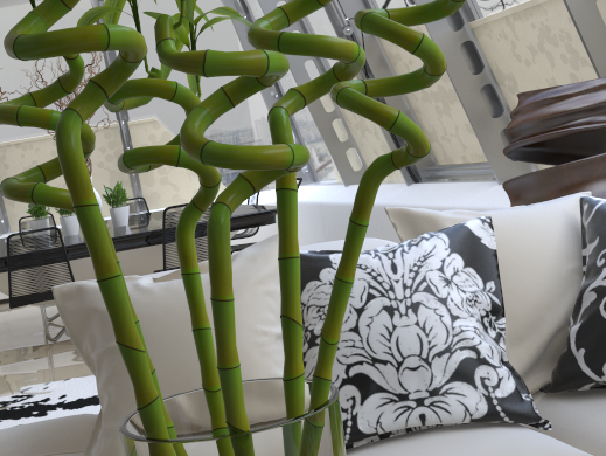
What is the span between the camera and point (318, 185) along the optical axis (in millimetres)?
10576

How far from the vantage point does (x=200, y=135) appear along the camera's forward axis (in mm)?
798

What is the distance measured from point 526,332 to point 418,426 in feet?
1.32

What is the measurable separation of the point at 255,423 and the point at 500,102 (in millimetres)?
5726

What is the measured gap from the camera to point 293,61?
9332mm

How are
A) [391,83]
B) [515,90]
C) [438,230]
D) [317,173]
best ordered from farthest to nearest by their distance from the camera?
[317,173] > [515,90] > [438,230] > [391,83]

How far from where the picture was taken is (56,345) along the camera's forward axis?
7.59m

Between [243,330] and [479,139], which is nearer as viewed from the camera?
[243,330]

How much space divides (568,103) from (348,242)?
332 centimetres

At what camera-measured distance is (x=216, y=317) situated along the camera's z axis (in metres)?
0.83

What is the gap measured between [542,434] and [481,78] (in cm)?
445

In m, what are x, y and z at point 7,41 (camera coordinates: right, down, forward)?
(-0.24, -0.15, 0.83)

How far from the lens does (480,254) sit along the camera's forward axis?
259 cm

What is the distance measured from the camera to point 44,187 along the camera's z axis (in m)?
0.97

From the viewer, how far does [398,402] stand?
2.34m

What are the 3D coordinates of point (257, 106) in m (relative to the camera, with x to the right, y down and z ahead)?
(-0.49, -1.31, 11.17)

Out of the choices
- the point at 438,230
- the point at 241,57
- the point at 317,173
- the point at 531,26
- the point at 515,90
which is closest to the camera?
the point at 241,57

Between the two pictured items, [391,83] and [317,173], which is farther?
[317,173]

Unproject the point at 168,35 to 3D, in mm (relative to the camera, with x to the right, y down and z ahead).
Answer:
(-102, -147, 778)

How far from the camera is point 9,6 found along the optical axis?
9.43 metres

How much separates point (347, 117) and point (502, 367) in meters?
7.04

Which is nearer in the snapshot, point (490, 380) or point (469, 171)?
point (490, 380)

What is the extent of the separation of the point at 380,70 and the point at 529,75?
1.94 metres
